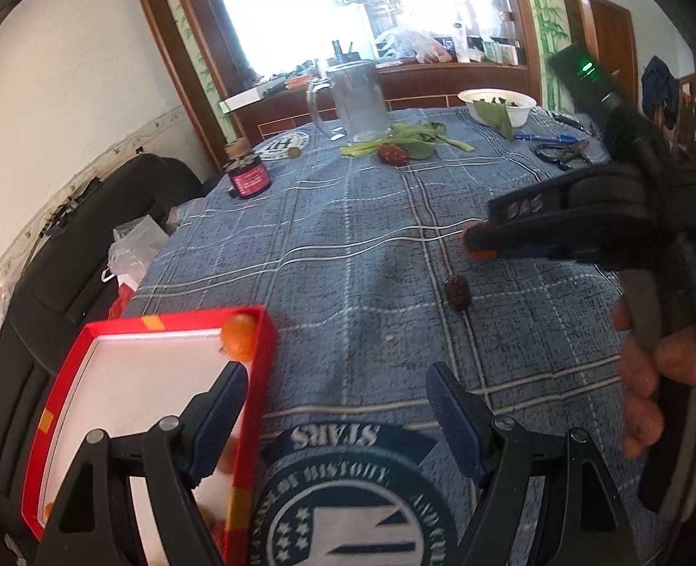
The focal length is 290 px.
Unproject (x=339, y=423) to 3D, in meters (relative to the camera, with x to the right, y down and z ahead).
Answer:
(-0.005, 0.080, 0.151)

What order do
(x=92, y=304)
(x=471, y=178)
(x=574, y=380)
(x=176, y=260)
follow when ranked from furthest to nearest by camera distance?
(x=92, y=304)
(x=176, y=260)
(x=471, y=178)
(x=574, y=380)

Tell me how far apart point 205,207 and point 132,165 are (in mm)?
910

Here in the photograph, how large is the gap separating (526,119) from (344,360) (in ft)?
1.68

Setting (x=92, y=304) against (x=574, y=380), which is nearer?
(x=574, y=380)

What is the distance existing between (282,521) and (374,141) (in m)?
0.46

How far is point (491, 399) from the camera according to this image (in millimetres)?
139

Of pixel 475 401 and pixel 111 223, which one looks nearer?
pixel 475 401

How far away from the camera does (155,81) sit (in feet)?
3.25

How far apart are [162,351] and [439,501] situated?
24.4cm

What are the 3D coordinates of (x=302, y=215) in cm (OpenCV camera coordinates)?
(-5.1, -7.7, 31.7)

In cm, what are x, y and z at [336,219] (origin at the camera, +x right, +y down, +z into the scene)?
(-1.2, -6.6, 29.2)

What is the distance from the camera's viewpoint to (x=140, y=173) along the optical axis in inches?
35.51

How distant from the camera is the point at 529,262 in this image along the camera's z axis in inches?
7.57

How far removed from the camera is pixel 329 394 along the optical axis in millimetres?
162

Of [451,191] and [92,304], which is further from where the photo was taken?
[92,304]

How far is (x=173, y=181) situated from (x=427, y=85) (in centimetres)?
108.0

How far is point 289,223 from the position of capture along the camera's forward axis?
1.026 ft

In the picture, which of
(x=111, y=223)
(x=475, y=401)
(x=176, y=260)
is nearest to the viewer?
(x=475, y=401)

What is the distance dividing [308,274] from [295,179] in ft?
0.72

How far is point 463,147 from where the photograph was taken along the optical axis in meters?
0.36

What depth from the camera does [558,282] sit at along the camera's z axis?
17.4 cm

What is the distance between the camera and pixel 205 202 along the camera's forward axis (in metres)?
0.42
